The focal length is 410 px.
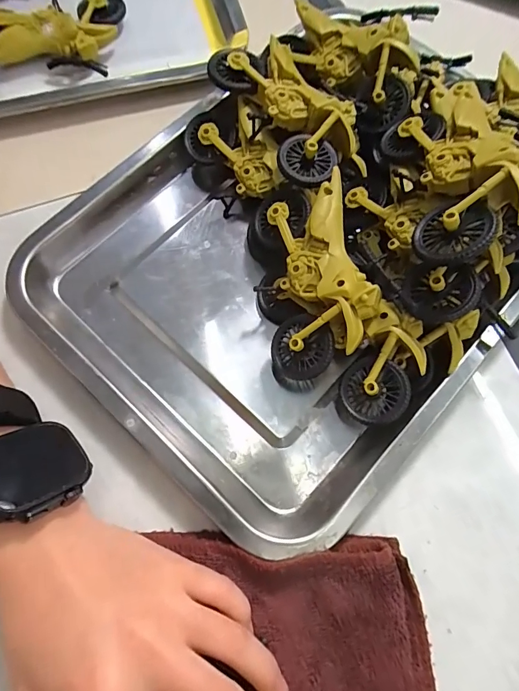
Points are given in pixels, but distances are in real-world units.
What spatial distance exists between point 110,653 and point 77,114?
34.4 centimetres

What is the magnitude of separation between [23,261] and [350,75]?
250 mm

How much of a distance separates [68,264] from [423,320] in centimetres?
22.5

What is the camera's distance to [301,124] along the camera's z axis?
10.47 inches

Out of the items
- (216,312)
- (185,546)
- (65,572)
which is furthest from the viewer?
(216,312)

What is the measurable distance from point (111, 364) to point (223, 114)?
203 mm

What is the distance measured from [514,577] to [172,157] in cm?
34.0

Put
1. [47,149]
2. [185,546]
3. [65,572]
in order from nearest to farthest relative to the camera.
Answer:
[65,572] < [185,546] < [47,149]

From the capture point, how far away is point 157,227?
291 millimetres

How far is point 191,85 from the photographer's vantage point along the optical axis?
318mm

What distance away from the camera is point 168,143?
291 millimetres

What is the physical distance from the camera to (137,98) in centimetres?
31.3

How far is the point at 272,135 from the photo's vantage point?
10.67 inches

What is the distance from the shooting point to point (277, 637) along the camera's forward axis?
21.0 centimetres

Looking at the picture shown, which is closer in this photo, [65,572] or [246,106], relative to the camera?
[65,572]

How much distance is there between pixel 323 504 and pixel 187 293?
6.15 inches

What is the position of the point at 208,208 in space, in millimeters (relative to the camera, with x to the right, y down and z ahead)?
(-36, -98, 293)

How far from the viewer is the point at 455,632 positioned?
0.219 m

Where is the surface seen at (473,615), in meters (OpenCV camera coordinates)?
(0.116, 0.147, 0.221)

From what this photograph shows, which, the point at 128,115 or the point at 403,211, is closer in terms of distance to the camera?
the point at 403,211

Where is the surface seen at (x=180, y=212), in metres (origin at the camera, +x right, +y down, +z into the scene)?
(-0.057, -0.095, 0.293)

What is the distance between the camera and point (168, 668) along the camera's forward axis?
0.170 metres

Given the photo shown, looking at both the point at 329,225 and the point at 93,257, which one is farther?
the point at 93,257
